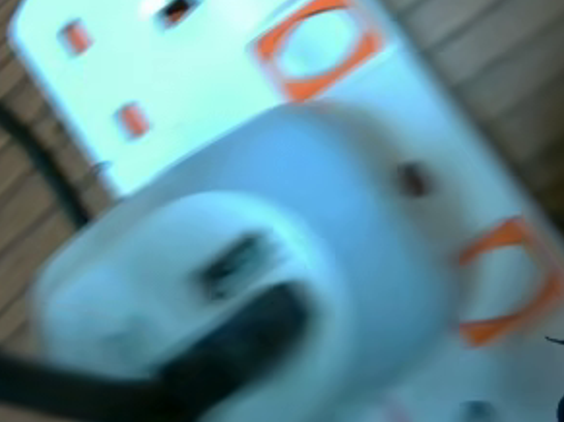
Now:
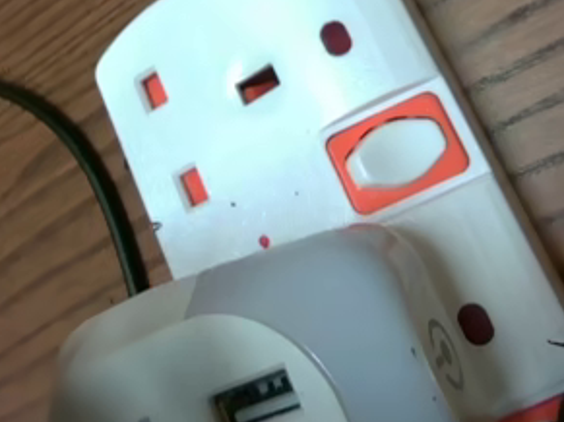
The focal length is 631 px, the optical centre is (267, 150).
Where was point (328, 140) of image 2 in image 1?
[254, 44]
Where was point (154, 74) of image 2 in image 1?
[73, 22]
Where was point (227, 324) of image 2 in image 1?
[197, 202]
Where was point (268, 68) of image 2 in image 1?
out of view
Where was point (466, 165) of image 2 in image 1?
[381, 43]
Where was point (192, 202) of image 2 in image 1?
[137, 133]
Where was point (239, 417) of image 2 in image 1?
[218, 287]
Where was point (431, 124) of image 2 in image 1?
[344, 13]
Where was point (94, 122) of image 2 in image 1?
[17, 94]
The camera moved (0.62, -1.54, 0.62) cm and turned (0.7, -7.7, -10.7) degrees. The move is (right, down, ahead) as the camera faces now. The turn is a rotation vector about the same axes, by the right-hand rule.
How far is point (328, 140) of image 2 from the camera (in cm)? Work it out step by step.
Match in image 1: (254, 44)
Lens distortion: small
With the camera's turn undone = (254, 44) rotated by (-0.7, 7.7, 10.7) degrees = (358, 58)
Parallax in y = 58 − 140 = -82 px
Pixels from centre = 58 − 150 = -92 px
Depth = (focal length × move down − pixels from centre × move ahead) / parallax = (631 × (-1.54) − (-92) × 0.62) / (-82) = (-971.74 − (-57.04)) / (-82) = -914.7 / (-82) = 11.2 cm
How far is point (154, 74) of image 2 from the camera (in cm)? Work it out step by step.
Match in image 1: (73, 22)
Lens distortion: small
With the camera's turn undone = (73, 22) rotated by (-0.7, 7.7, 10.7) degrees = (188, 9)
Parallax in y = 9 − 74 = -65 px
Pixels from centre = 9 − 150 = -141 px
Depth = (focal length × move down − pixels from centre × move ahead) / parallax = (631 × (-1.54) − (-141) × 0.62) / (-65) = (-971.74 − (-87.42)) / (-65) = -884.32 / (-65) = 13.6 cm
